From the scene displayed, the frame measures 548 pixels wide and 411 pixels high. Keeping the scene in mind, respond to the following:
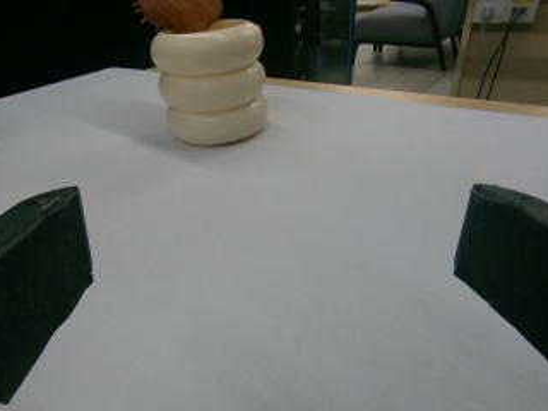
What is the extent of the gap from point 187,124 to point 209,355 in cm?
23.3

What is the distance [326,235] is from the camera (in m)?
0.23

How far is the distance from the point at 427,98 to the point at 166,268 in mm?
405

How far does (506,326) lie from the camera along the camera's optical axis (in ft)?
0.55

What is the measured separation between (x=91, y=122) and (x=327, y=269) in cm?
36.8

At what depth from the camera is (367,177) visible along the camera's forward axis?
288 millimetres

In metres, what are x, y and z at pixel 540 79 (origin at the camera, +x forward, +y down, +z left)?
(1.293, -0.417, -0.878)

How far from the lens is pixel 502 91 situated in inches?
53.87

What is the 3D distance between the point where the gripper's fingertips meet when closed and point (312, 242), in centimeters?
11.6

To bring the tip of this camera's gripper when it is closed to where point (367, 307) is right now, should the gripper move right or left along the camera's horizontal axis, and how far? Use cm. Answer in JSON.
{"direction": "right", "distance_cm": 4.4}

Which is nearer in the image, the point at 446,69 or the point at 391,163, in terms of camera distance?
the point at 391,163

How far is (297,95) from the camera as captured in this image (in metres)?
0.48

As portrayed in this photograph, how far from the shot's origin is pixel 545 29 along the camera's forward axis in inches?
48.76

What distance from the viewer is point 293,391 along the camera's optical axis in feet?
0.48

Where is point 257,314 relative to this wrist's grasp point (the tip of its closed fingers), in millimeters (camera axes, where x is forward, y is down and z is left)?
(68, 46, 8)

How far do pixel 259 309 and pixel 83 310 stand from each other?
0.09m

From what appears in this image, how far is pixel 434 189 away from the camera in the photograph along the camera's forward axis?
26.8 cm

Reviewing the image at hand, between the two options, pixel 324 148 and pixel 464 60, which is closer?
pixel 324 148

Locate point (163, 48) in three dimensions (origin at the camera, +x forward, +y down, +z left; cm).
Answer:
(31.1, -13.4, 9.5)

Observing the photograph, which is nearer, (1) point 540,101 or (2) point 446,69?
(1) point 540,101

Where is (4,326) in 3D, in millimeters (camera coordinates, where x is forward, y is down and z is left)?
(58, 20, 45)

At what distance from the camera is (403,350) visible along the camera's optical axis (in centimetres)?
16.1

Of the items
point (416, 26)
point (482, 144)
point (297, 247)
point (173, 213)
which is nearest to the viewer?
point (297, 247)

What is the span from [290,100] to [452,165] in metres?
0.23

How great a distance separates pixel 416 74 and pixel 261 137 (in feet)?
10.45

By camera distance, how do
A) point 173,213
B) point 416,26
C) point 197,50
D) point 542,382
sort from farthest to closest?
1. point 416,26
2. point 197,50
3. point 173,213
4. point 542,382

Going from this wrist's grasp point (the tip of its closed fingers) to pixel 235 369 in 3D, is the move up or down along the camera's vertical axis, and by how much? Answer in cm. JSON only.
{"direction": "down", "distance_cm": 6.3}
